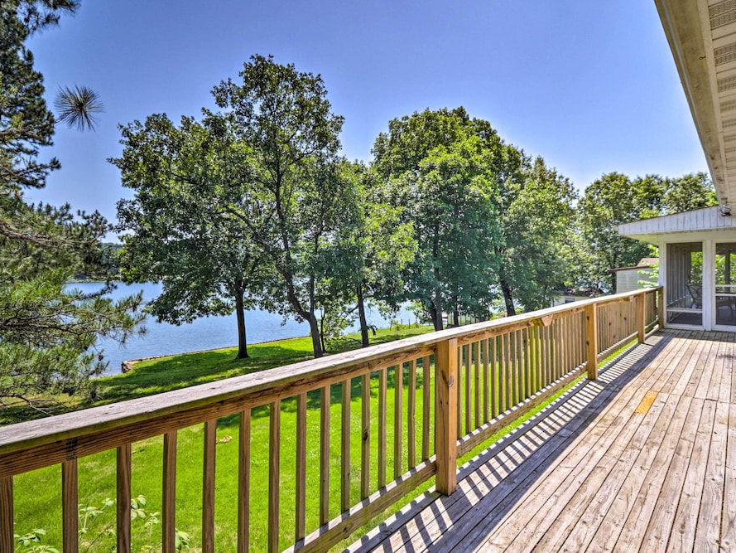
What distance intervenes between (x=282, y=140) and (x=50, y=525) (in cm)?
863

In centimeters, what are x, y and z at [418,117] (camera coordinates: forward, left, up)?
(1428, -190, 607)

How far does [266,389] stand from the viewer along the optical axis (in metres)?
1.36

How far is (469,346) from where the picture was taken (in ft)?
8.17

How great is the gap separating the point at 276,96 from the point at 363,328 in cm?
710

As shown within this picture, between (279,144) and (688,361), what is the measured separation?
9.24 m

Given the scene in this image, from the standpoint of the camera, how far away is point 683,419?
330cm

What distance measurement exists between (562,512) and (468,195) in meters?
11.0

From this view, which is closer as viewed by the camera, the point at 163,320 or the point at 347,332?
the point at 163,320

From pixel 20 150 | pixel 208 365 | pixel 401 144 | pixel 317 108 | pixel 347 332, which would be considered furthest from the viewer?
pixel 347 332

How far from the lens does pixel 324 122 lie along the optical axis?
31.9ft

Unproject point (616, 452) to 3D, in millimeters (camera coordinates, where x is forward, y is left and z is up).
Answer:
(2726, -1771, -1253)

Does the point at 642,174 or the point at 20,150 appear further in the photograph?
the point at 642,174

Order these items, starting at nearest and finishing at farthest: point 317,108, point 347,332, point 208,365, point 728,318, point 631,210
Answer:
1. point 728,318
2. point 317,108
3. point 208,365
4. point 347,332
5. point 631,210

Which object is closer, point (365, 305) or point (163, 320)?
point (163, 320)

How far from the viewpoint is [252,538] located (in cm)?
281

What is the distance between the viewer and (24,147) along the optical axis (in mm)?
4325

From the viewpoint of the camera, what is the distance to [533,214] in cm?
1484

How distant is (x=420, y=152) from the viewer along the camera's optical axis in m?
13.9

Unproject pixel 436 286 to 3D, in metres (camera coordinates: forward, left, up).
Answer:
(11.46, -2.08, -0.29)

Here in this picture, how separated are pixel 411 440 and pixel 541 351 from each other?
2.02m

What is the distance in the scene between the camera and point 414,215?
485 inches

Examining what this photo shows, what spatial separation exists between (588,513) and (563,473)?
42 cm
